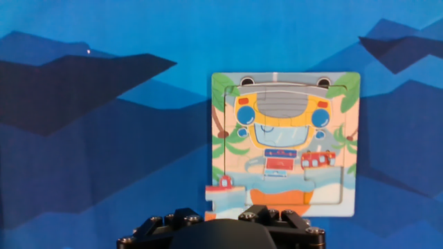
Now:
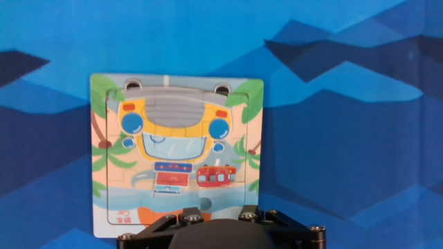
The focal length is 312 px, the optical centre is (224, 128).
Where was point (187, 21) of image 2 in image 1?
[293, 24]
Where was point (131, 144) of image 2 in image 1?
[245, 133]
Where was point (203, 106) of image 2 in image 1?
[306, 98]
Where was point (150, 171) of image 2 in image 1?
[261, 157]
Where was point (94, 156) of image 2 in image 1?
[214, 145]
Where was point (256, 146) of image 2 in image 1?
[353, 133]
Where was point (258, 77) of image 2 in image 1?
[355, 70]
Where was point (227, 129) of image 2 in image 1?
[327, 118]
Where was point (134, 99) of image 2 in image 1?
[248, 94]
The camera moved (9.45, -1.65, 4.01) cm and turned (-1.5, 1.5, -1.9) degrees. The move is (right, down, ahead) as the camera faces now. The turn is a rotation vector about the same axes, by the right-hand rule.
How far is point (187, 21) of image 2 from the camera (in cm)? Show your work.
In image 1: (293, 24)
Lens distortion: small
Corrected for the turn = (293, 24) rotated by (1.5, -1.5, 1.9) degrees = (289, 18)
Disparity in x = 289 − 187 = 102 px
Pixels from centre = 289 − 224 = 65 px
Depth = (focal length × move right − pixels from centre × move ahead) ÷ disparity = (312 × 9.45 − 65 × 4.01) ÷ 102 = (2948.4 − 260.65) ÷ 102 = 2687.75 ÷ 102 = 26.4 cm
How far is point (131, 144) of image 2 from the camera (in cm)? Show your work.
In image 1: (245, 133)
Lens distortion: small
Corrected for the turn = (245, 133) rotated by (1.5, -1.5, 1.9) degrees = (237, 125)
Disparity in x = 237 − 131 = 106 px
Pixels from centre = 237 − 224 = 13 px
Depth = (focal length × move right − pixels from centre × move ahead) ÷ disparity = (312 × 9.45 − 13 × 4.01) ÷ 106 = (2948.4 − 52.13) ÷ 106 = 2896.27 ÷ 106 = 27.3 cm
